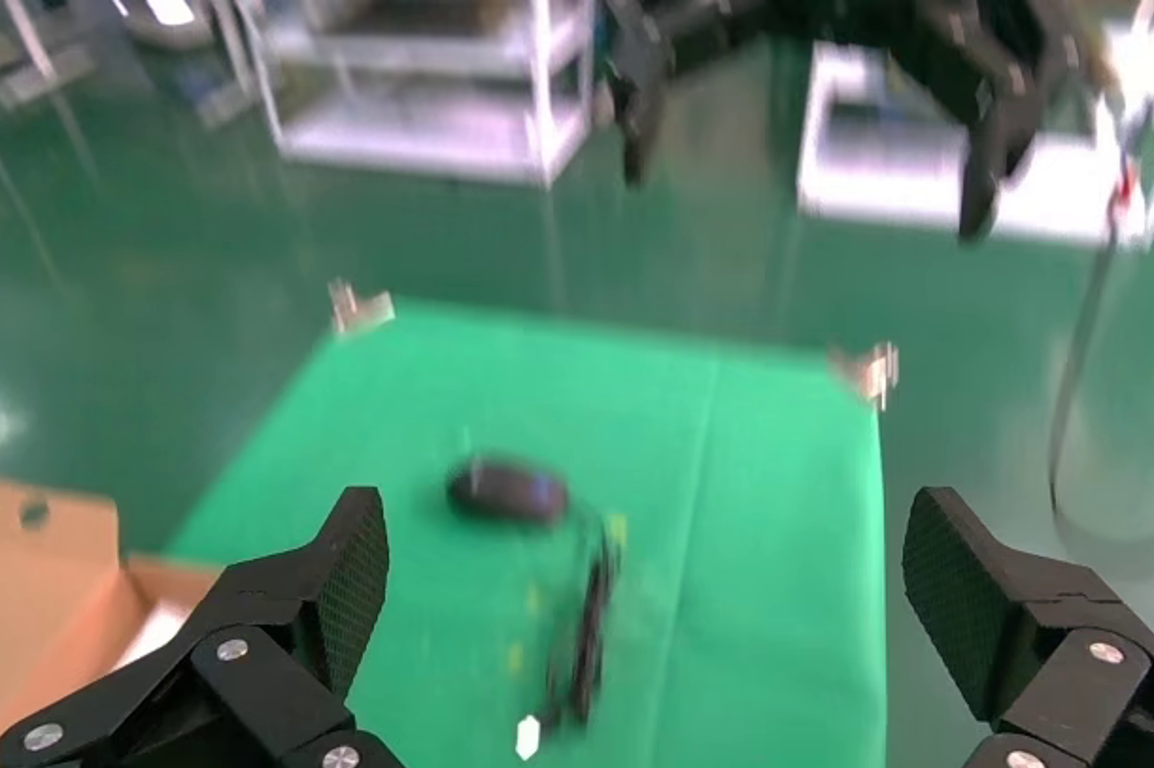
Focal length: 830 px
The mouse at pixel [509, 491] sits 67.0 cm from the camera.
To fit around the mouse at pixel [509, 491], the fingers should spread 5.2 cm.
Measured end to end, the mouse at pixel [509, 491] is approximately 10.3 cm.
